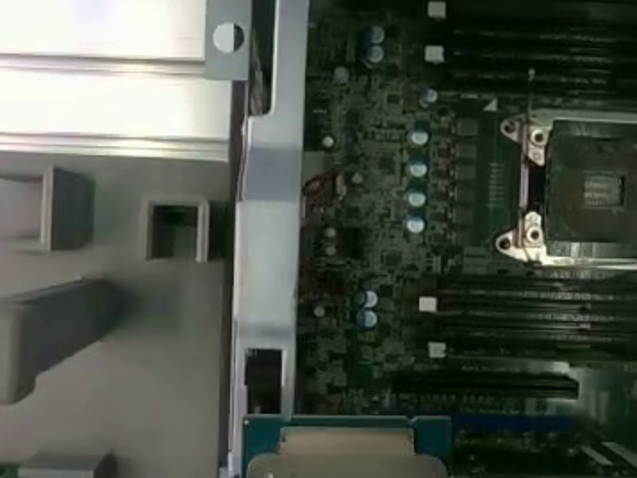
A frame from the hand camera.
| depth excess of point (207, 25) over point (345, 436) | 5.4 cm. |
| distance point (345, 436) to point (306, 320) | 19.2 cm. |
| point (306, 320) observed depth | 34.1 cm. |
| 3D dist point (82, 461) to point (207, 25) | 23.2 cm. |
